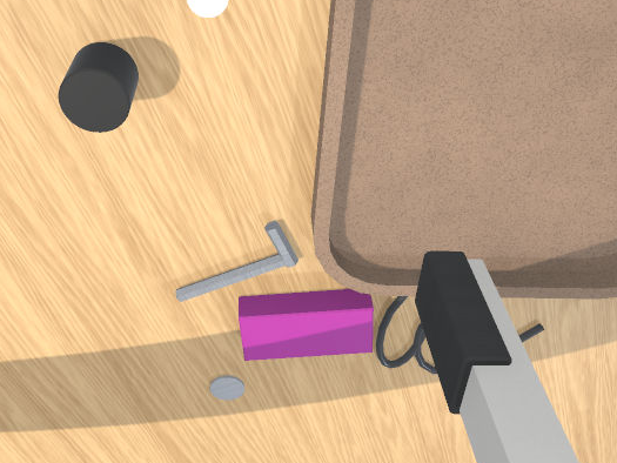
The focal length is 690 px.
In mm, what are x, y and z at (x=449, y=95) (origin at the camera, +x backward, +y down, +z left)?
(-301, -59, -61)

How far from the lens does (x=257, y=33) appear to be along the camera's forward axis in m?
0.28

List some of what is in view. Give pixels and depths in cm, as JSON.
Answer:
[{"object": "tray", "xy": [534, 107], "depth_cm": 30.8}, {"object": "cylinder", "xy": [99, 87], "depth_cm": 26.1}, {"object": "block", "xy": [306, 324], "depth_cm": 36.3}, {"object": "coin", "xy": [227, 388], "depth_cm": 41.4}, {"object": "hex key", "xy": [247, 269], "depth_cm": 35.2}]

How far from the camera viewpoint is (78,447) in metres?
0.44

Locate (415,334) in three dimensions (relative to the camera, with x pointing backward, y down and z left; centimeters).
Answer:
(-39.3, 5.8, -6.0)

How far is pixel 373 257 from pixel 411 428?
15.2 centimetres

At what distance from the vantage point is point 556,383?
0.43 meters

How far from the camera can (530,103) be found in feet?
1.01

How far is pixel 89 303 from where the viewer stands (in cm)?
36.7

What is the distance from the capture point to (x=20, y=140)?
0.30 m

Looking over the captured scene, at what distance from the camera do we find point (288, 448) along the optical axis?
458 mm

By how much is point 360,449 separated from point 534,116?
256 millimetres

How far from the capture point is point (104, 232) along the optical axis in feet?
1.11

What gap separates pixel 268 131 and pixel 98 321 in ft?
0.50
